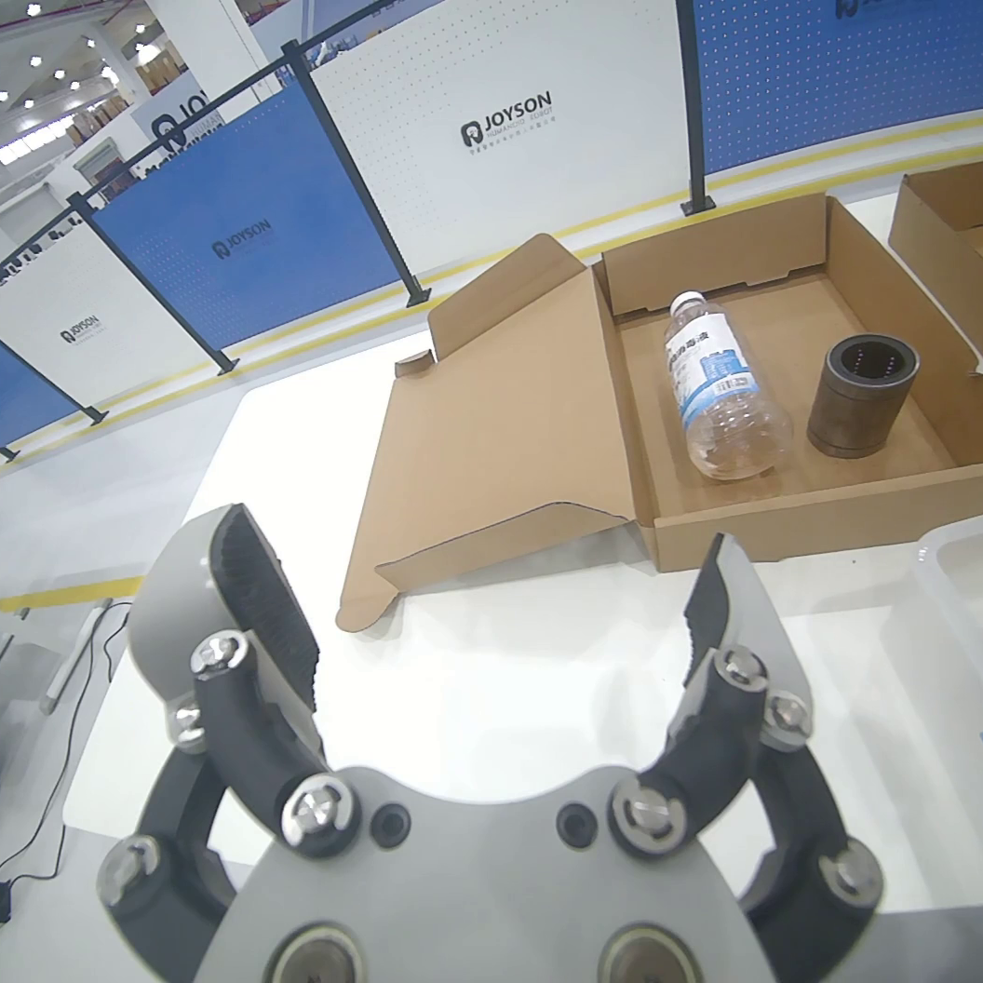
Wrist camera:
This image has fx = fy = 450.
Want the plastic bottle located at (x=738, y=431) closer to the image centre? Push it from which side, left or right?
Right

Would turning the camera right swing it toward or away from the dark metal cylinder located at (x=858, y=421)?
Toward

